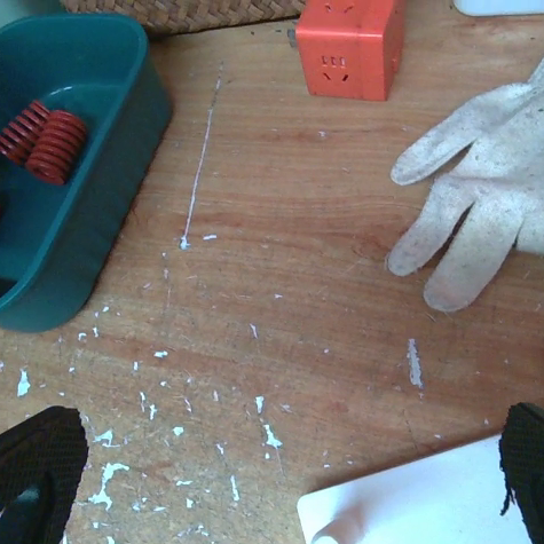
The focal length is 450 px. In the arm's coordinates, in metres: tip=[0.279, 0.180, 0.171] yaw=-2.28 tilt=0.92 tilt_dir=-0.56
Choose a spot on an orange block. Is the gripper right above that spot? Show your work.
Orange block: at (349, 39)
Spot straight below the gripper: (354, 459)
Error right in the picture ~ 0.018 m
Error up in the picture ~ 0.240 m
Picture right, in the arm's axes = (cos(yaw), sin(yaw)) = (cos(-2.28), sin(-2.28)) = (-0.651, -0.759)
Picture up, in the arm's axes = (-sin(yaw), cos(yaw)) = (0.759, -0.651)
Move = error right * picture right + error up * picture up = 0.018 * (-0.651, -0.759) + 0.240 * (0.759, -0.651) = (0.170, -0.170) m
New position = tip + move = (0.279, 0.180) + (0.170, -0.170) = (0.449, 0.010) m
Length of the move = sqrt(0.170**2 + (-0.170)**2) = 0.240 m
Lined up (within 0.02 m)? 0.240 >= 0.02, so no
